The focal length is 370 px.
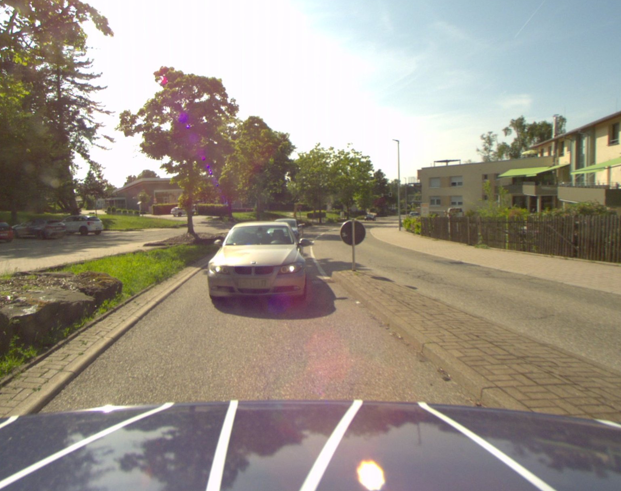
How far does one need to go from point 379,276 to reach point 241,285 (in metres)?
4.60

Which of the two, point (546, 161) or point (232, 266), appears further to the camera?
point (546, 161)

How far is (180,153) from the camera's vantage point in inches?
613

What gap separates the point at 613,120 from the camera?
107ft

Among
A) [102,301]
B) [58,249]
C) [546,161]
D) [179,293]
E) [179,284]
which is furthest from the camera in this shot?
[546,161]

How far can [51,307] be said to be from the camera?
448cm

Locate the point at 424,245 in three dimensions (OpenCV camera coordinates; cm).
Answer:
(513, -9, 1922)

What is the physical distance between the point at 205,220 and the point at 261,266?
43083mm

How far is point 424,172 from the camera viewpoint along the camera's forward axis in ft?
209

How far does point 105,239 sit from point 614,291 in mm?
25246

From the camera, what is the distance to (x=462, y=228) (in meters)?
18.3

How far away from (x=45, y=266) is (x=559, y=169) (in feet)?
171

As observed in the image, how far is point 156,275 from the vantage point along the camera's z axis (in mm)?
8520

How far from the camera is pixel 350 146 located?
6940 centimetres

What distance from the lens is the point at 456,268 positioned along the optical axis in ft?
39.2

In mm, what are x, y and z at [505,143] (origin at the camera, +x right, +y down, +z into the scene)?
(32456, -17976, 71373)

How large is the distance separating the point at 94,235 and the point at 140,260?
773 inches

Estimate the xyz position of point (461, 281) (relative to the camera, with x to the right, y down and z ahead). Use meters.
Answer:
(3.34, 0.80, 9.64)

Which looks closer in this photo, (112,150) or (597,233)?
(597,233)

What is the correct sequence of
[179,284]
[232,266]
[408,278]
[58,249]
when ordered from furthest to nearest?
1. [58,249]
2. [408,278]
3. [179,284]
4. [232,266]

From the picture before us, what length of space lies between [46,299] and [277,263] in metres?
3.92

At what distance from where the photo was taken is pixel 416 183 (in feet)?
223

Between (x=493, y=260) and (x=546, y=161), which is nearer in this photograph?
(x=493, y=260)
